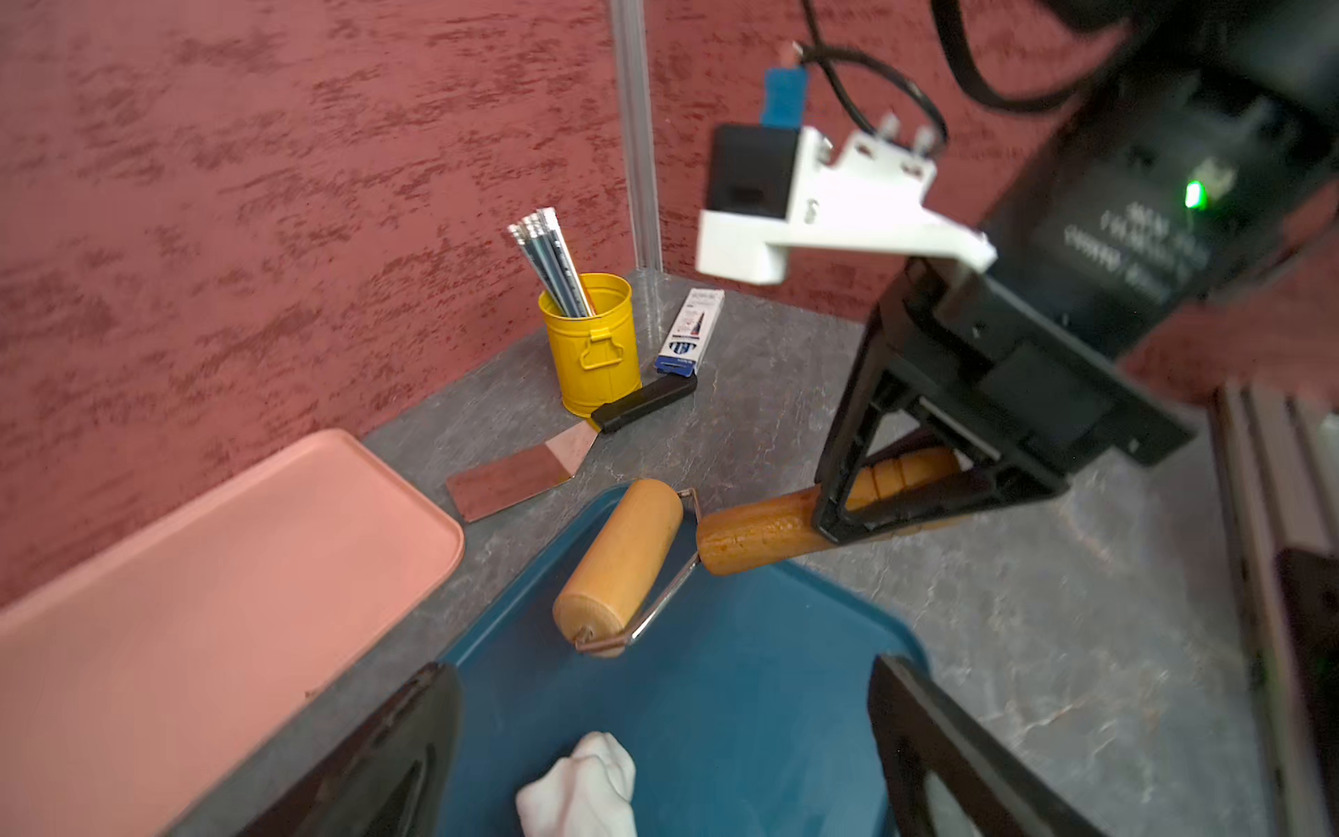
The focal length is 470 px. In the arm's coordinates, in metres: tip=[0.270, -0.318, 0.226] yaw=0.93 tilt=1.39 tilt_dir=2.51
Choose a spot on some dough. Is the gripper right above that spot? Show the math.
Dough: pixel (581, 789)
Going straight down, the gripper lands: below the image
Error right in the image ≈ -0.050 m
Error up in the image ≈ 0.030 m
Image right, in the arm's axes = (cos(yaw), sin(yaw)) = (cos(0.93), sin(0.93)) = (0.598, 0.802)
Image up, in the arm's axes = (-sin(yaw), cos(yaw)) = (-0.802, 0.598)
Move = error right · image right + error up · image up = -0.050 · (0.598, 0.802) + 0.030 · (-0.802, 0.598) = (-0.054, -0.022) m
Goal = tip + move = (0.270, -0.318) + (-0.054, -0.022) = (0.216, -0.340) m
Length of the move = √((-0.054)² + (-0.022)²) = 0.058 m
Lined up (within 0.02 m)? 0.058 ≥ 0.02, so no
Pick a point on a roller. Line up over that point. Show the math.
Roller: pixel (618, 557)
Going straight down, the gripper lands: below the image
Error right in the image ≈ -0.028 m
Error up in the image ≈ 0.100 m
Image right, in the arm's axes = (cos(yaw), sin(yaw)) = (cos(0.93), sin(0.93)) = (0.598, 0.802)
Image up, in the arm's axes = (-sin(yaw), cos(yaw)) = (-0.802, 0.598)
Move = error right · image right + error up · image up = -0.028 · (0.598, 0.802) + 0.100 · (-0.802, 0.598) = (-0.097, 0.037) m
Goal = tip + move = (0.270, -0.318) + (-0.097, 0.037) = (0.173, -0.281) m
Length of the move = √((-0.097)² + 0.037²) = 0.104 m
Lined up before the move (within 0.02 m)? 0.104 ≥ 0.02, so no
